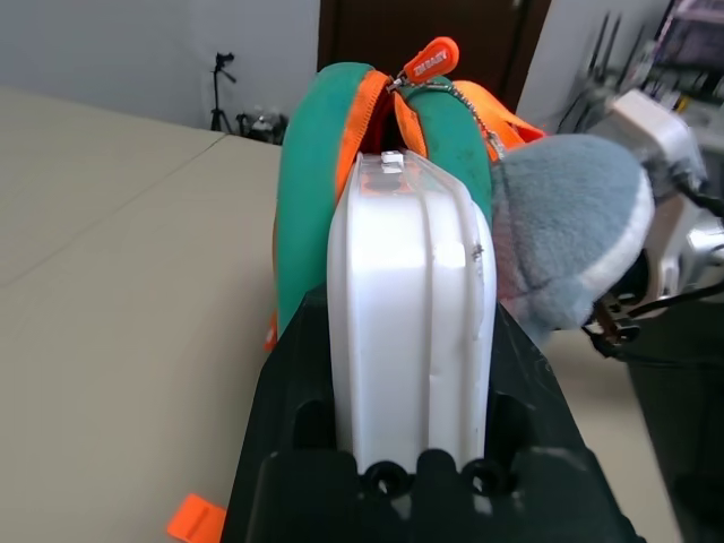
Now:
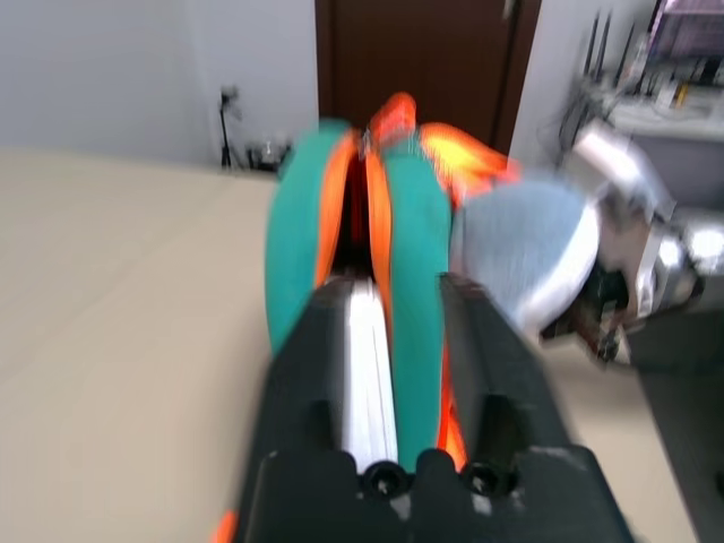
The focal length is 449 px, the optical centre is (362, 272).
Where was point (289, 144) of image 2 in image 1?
[282, 115]
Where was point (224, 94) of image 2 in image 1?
[219, 55]
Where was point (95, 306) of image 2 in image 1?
[65, 253]
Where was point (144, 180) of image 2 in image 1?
[129, 128]
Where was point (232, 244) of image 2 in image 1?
[219, 204]
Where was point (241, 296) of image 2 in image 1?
[226, 258]
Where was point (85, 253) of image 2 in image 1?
[58, 198]
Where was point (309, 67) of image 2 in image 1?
[311, 36]
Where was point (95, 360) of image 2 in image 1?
[61, 310]
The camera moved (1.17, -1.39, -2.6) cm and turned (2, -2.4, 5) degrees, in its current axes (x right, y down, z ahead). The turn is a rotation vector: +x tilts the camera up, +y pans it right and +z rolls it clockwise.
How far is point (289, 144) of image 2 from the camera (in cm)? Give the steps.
In image 1: (282, 115)
Lens distortion: small
With the camera's turn undone = (282, 115) rotated by (-2, 2.4, -5) degrees = (290, 140)
Disparity in y = 140 - 144 = -4 px, too small to triangulate
Estimated depth ~ 219.3 cm
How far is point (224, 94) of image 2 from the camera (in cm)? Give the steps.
In image 1: (219, 55)
Lens distortion: small
With the camera's turn undone = (219, 55) rotated by (-2, 2.4, -5) degrees = (224, 89)
Disparity in y = 89 - 94 = -5 px, too small to triangulate
Estimated depth ~ 209.6 cm
